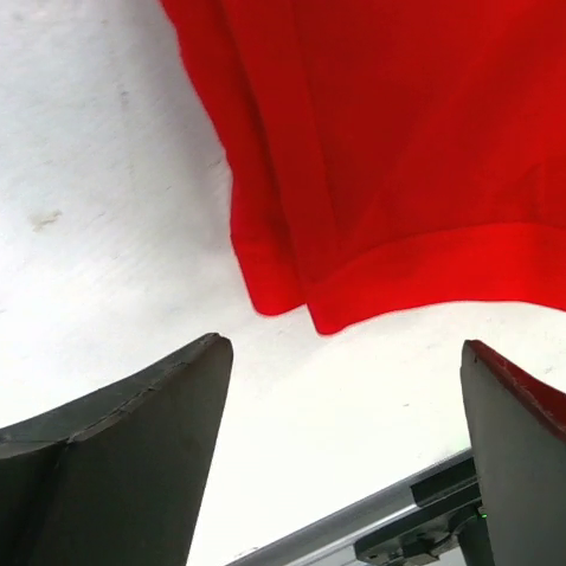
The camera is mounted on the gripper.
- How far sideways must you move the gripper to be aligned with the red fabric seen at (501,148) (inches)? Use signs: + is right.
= +1.8
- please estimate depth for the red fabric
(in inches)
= 5.8
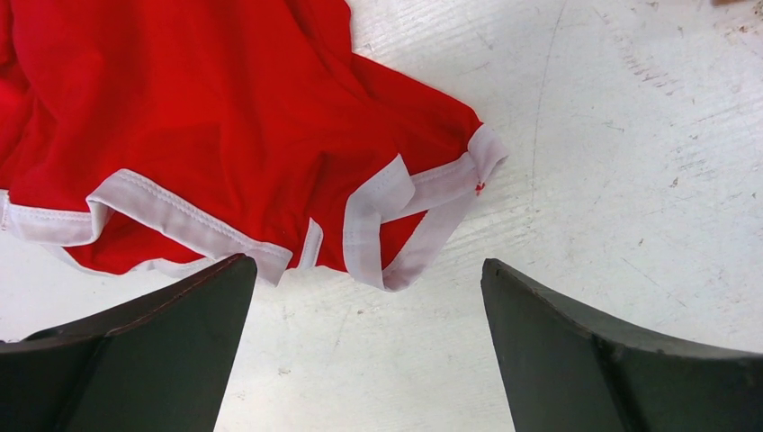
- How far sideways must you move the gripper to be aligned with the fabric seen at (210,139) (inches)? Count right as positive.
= -3.1
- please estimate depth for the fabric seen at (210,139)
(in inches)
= 7.6
